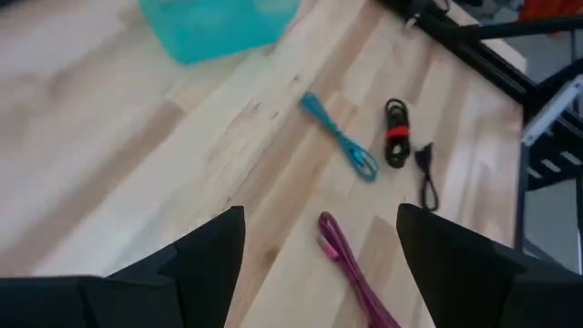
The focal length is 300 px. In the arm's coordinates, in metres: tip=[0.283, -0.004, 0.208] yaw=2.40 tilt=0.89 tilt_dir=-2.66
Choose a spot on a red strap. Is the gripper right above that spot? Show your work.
Red strap: pixel (399, 131)
Where the gripper would land: (221, 279)
Offset right in the picture ≈ 0.228 m
Offset up in the picture ≈ 0.206 m
Picture right, in the arm's axes = (cos(yaw), sin(yaw)) = (cos(2.40), sin(2.40)) = (-0.737, 0.675)
Picture up, in the arm's axes = (-sin(yaw), cos(yaw)) = (-0.675, -0.737)
Move = offset right × picture right + offset up × picture up = 0.228 × (-0.737, 0.675) + 0.206 × (-0.675, -0.737) = (-0.307, 0.002) m
Target = tip + move = (0.283, -0.004) + (-0.307, 0.002) = (-0.024, -0.002) m
Distance to move = √((-0.307)² + 0.002²) = 0.307 m
Lined up (within 0.02 m)? 0.307 ≥ 0.02, so no
